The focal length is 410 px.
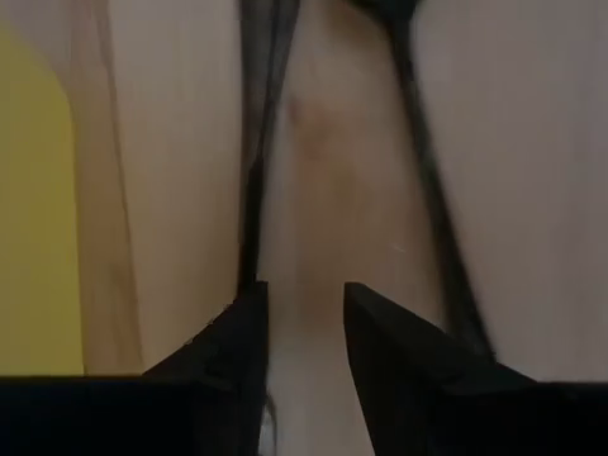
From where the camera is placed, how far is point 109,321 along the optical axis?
117 mm

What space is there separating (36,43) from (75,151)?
0.101 feet

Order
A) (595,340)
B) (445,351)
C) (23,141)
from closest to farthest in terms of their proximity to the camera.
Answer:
(445,351), (23,141), (595,340)

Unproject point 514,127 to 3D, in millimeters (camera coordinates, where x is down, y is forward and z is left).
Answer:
(-29, 123, -61)

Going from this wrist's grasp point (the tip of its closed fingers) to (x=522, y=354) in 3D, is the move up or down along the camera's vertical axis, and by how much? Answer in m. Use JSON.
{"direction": "down", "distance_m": 0.019}

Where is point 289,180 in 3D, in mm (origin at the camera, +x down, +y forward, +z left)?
(-14, 118, 4)

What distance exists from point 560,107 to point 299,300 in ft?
0.310

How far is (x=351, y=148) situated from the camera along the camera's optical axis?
4.69 inches

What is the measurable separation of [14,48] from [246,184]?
7.3 cm

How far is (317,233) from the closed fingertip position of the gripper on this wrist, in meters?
0.021

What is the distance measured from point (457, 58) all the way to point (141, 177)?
0.096 m

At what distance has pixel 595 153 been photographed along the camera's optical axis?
126mm

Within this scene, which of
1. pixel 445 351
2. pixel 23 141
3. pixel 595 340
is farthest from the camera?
pixel 595 340

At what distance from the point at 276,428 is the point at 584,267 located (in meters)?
0.107

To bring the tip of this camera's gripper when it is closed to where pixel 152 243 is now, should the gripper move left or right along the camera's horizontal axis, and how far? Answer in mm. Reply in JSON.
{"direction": "left", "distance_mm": 47}

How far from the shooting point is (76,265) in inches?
4.50

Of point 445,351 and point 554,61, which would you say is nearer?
point 445,351

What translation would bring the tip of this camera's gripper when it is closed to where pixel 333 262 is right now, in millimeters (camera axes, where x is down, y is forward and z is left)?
(-10, 12, -6)

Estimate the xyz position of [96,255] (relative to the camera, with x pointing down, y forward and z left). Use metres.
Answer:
(0.008, 0.115, 0.060)

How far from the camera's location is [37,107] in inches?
4.28

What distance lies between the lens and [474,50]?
4.69 inches

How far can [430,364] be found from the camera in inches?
2.58

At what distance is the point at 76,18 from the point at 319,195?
0.083m

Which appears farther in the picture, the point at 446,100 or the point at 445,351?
the point at 446,100

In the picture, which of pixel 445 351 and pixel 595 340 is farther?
pixel 595 340

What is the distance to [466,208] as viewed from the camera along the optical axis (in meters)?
0.124

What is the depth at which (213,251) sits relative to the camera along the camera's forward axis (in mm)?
118
